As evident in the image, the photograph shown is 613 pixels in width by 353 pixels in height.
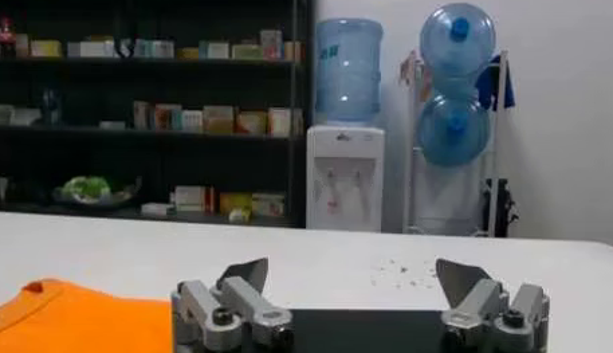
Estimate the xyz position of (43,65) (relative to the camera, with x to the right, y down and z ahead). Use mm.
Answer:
(-1228, -522, 2129)

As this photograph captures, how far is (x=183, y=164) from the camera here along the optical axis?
7.191 ft

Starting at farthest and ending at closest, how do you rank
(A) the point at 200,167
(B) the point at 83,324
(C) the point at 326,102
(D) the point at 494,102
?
(A) the point at 200,167 > (C) the point at 326,102 > (D) the point at 494,102 > (B) the point at 83,324

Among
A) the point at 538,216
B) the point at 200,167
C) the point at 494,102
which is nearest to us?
the point at 494,102

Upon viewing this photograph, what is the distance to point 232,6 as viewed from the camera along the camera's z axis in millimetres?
2025

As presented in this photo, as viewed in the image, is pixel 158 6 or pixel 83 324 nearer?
pixel 83 324

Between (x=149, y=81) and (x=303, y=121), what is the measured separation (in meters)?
0.797

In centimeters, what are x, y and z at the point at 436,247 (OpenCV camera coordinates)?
(20.0, 10.9, 67.1)

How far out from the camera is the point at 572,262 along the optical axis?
0.607 metres

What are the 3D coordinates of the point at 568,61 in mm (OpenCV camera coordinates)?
(1107, -487, 1797)

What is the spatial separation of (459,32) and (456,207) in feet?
2.756

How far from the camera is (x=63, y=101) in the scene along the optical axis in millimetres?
2233

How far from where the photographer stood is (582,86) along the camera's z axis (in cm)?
180.3

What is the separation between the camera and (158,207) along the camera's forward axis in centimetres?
204.0

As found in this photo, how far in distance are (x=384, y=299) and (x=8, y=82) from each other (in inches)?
98.14

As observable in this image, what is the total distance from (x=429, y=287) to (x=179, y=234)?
0.412 m

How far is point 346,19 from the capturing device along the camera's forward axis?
1.655m

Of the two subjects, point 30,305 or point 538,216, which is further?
point 538,216

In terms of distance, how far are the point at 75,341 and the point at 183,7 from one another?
1.922 m

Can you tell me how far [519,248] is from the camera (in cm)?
66.1

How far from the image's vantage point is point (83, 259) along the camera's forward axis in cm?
62.8

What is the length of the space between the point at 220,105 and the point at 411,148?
956 millimetres
